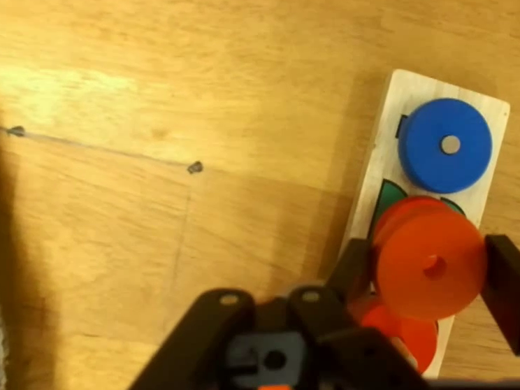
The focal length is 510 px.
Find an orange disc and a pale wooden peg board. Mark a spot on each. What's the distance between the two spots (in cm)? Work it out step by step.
Orange disc: at (431, 248), depth ≈ 15.5 cm
Pale wooden peg board: at (412, 89), depth ≈ 20.8 cm
Difference in the image plane ≈ 5.9 cm
Depth difference = 20.8 − 15.5 = 5.3 cm
Straight-line distance = √(difference in the image plane² + depth difference²) = √(5.9² + 5.3²) = 7.9 cm
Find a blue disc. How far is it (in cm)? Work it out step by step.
Position in the image: (440, 171)
Opposite edges: (445, 98), (445, 193)
Size in pixels = 193 − 98 = 95 px
Physical size ≈ 3.7 cm
Distance = focal length × physical size ÷ size in pixels = 510 × 3.7 ÷ 95 = 19.9 cm
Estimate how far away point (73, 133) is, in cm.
20.1
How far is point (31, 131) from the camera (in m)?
0.20
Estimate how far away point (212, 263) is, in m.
0.21
